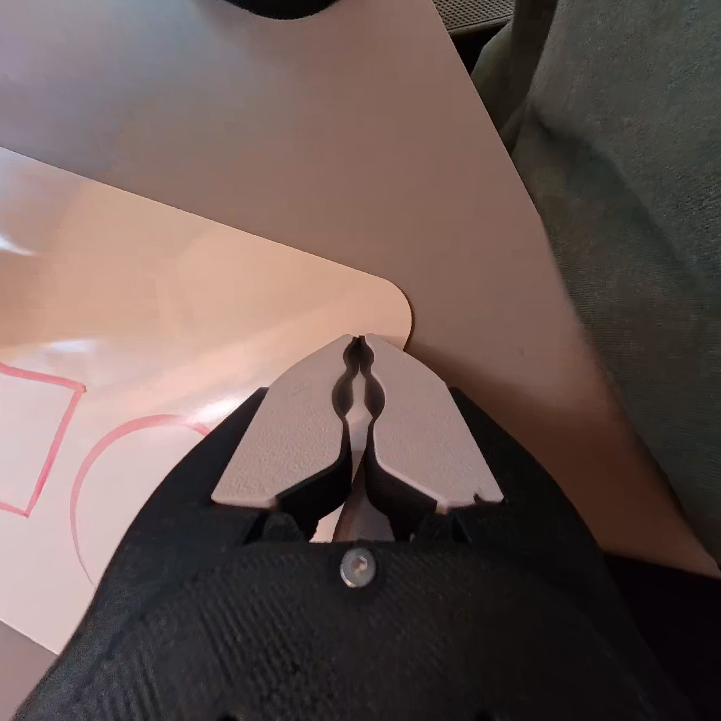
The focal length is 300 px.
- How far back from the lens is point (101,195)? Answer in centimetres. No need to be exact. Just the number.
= 17
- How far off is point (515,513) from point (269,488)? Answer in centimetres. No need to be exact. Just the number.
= 5
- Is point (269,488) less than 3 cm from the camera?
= Nope
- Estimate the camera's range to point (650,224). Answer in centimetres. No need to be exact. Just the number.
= 11
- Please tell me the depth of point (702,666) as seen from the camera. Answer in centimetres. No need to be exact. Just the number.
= 11
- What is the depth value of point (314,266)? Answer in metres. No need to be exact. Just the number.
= 0.15
